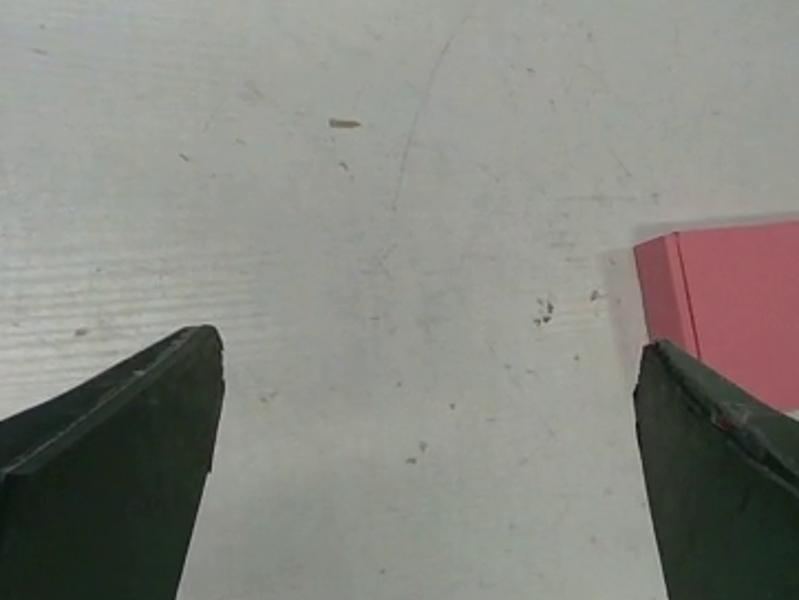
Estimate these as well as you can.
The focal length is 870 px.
> What is the distance that the fingertips are from the paper box located at x=791, y=305, in inches? Roughly is fine. Tell me briefly.
The paper box located at x=791, y=305 sits 11 inches from the gripper's fingertips.
